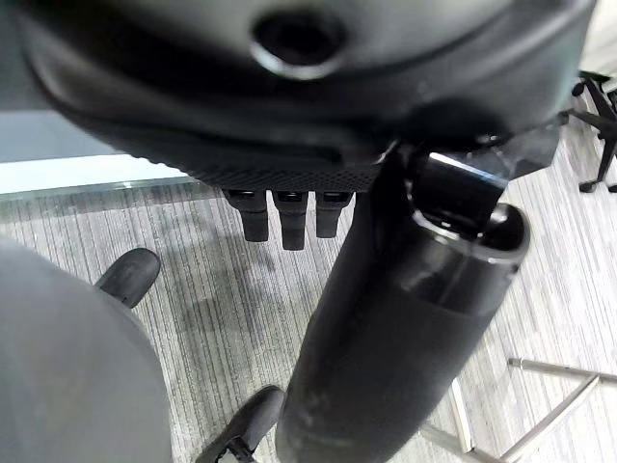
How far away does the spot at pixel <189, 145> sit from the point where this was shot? About 5.7 centimetres
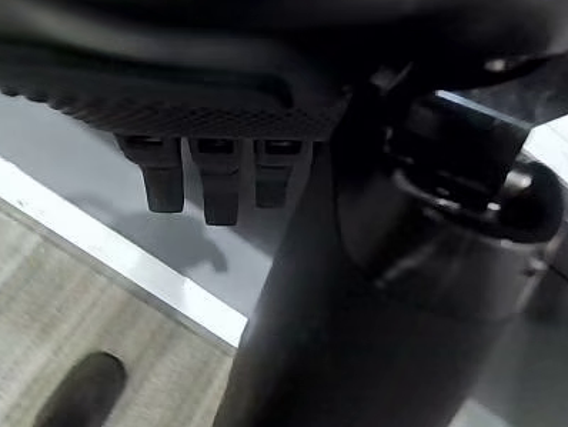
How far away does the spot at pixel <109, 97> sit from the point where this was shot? About 6.5 centimetres
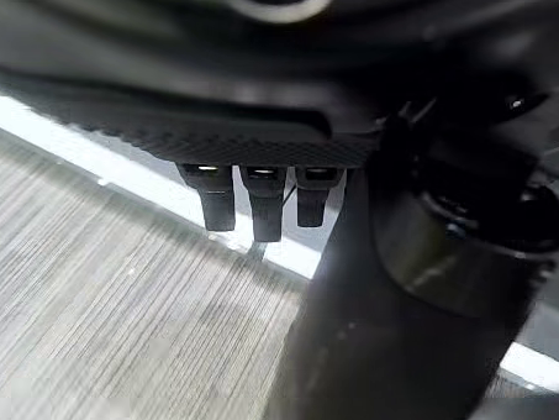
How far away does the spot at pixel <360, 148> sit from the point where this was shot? About 7.0 centimetres
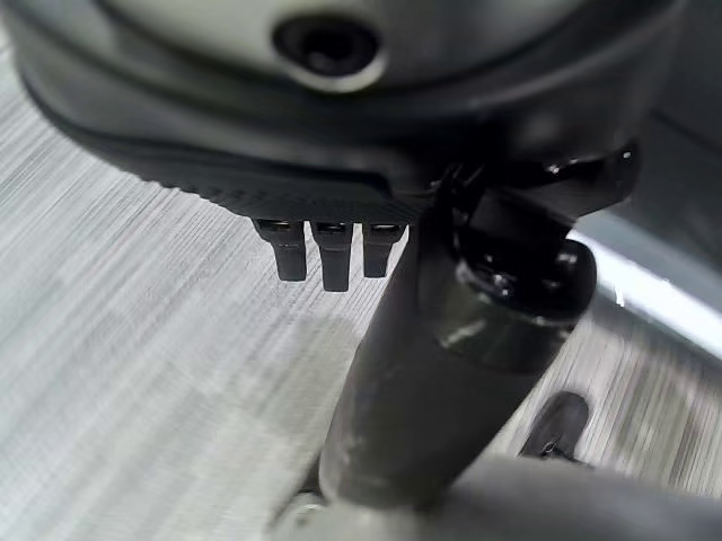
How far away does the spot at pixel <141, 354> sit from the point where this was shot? About 54.7 centimetres
